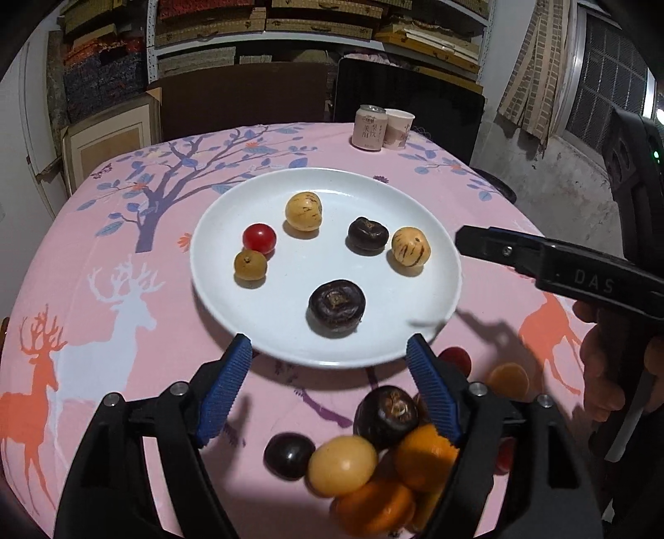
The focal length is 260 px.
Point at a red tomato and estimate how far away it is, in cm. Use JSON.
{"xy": [259, 238], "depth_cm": 22.0}
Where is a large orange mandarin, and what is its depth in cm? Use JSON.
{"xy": [425, 457], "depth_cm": 10.6}
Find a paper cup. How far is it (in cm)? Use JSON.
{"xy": [399, 120], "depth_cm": 44.3}
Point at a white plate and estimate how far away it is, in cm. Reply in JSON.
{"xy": [404, 306], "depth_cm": 21.9}
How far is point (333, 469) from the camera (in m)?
0.10
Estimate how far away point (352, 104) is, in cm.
105.1
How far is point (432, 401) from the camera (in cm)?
8.1
